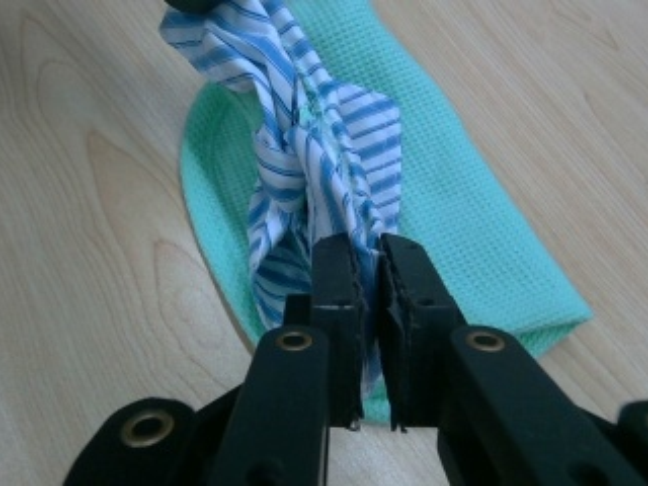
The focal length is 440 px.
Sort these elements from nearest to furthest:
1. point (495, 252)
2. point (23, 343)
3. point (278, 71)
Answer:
point (278, 71), point (23, 343), point (495, 252)

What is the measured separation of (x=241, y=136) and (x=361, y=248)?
0.111m

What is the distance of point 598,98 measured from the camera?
0.775ft

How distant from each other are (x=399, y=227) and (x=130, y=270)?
0.099m

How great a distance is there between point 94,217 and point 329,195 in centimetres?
11.1

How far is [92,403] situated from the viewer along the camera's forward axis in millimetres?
137

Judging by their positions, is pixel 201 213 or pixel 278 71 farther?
pixel 201 213

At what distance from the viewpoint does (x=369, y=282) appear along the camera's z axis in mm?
89

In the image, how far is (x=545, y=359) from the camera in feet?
0.549

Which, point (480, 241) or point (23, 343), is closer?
point (23, 343)

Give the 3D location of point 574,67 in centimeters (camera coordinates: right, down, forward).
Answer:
(14.0, -9.8, 24.4)

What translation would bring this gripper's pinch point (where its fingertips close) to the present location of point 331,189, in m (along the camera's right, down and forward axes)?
(-0.008, -0.017, -0.021)

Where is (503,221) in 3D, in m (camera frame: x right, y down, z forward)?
(0.068, -0.008, 0.167)

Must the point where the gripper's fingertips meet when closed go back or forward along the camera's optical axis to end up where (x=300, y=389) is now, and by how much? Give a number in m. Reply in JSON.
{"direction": "back", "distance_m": 0.055}

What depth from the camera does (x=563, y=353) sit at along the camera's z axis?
0.170 metres

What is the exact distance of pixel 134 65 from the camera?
195 millimetres

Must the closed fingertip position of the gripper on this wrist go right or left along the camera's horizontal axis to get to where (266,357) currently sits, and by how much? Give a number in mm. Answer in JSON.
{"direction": "left", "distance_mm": 18}

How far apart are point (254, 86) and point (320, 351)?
0.248 ft

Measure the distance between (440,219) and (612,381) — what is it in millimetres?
92

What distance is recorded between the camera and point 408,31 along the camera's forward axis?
9.19 inches

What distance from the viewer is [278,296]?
0.426 feet

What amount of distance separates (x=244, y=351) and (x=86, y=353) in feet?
0.165

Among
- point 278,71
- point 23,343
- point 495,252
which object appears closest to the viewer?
point 278,71

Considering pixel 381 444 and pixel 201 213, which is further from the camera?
pixel 201 213

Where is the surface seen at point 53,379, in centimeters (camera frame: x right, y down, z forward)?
(-8.5, 4.3, 13.8)

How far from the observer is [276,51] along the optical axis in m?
0.108

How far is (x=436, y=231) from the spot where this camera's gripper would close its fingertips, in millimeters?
63
